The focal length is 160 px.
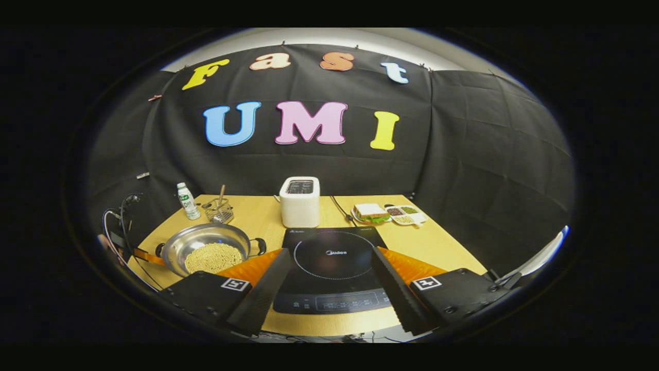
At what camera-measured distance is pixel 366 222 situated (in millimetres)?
555

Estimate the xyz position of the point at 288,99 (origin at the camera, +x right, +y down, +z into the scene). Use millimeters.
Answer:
(-230, -617, 665)

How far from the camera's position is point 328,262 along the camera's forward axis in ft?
1.106

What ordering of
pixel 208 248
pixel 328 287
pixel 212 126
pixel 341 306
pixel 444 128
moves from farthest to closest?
pixel 444 128, pixel 212 126, pixel 208 248, pixel 328 287, pixel 341 306

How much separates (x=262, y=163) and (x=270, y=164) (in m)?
0.052

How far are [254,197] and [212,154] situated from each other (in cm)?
42.4

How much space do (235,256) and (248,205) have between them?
412 mm

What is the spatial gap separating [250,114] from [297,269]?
35.07 inches

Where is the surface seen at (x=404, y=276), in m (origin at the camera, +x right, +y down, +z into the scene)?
(0.051, 0.062, 0.084)

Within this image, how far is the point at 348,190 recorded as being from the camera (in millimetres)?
979

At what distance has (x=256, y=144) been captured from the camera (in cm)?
76.0

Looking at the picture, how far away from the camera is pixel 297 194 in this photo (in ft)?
1.499

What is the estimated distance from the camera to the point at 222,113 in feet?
1.883

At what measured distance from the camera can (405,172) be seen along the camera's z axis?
985mm

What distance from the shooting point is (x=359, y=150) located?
865 millimetres

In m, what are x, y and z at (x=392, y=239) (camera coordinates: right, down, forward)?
(0.205, 0.154, 0.467)

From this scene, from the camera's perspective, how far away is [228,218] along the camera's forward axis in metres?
0.526

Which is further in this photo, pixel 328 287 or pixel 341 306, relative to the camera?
pixel 328 287

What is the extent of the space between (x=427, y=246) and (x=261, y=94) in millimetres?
1141

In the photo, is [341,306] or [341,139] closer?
[341,306]

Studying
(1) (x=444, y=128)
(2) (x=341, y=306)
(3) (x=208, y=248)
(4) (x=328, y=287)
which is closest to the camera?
(2) (x=341, y=306)

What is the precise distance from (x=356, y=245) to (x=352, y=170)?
0.620 meters

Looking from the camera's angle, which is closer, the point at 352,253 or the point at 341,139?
the point at 352,253
